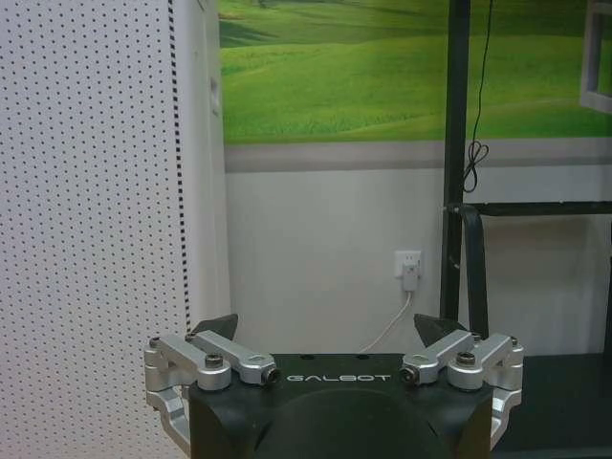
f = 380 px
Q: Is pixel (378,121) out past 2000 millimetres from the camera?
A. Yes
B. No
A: B.
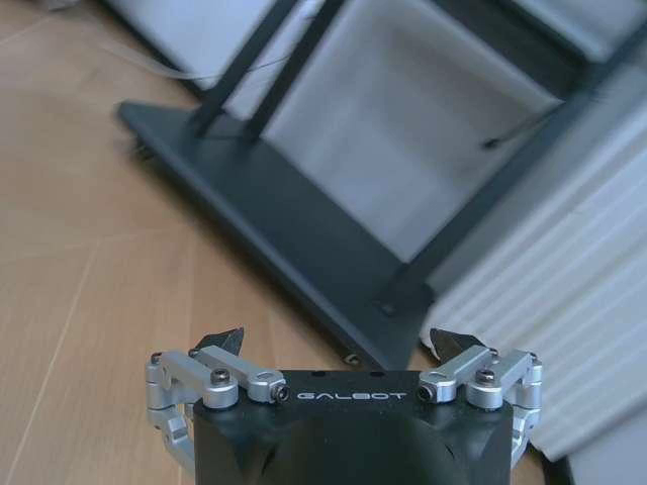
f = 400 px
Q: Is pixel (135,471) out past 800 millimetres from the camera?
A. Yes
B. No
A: B.
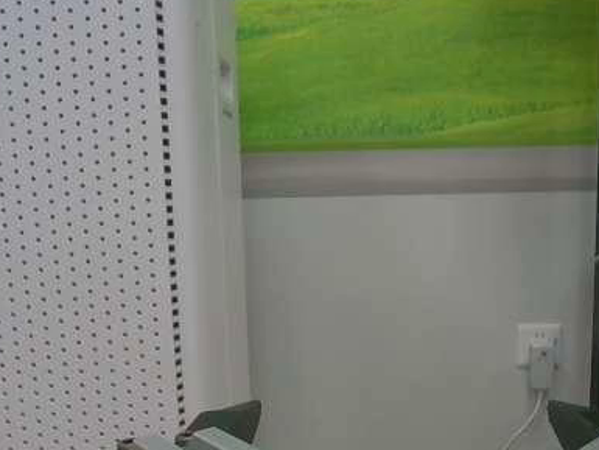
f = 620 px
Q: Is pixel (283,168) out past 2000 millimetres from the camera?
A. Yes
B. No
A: B.
